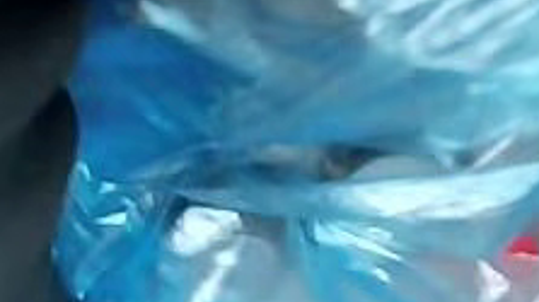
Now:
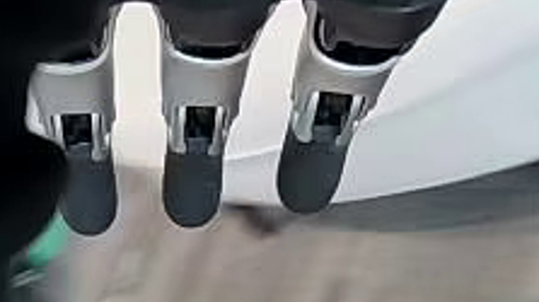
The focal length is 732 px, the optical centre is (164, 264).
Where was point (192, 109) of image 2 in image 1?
moved
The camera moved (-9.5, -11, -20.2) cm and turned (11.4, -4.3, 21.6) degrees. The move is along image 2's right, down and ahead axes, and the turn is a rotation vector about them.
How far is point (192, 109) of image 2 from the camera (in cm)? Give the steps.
Same point in image 1: it moved, so can't triangulate
Estimated depth: about 14.1 cm
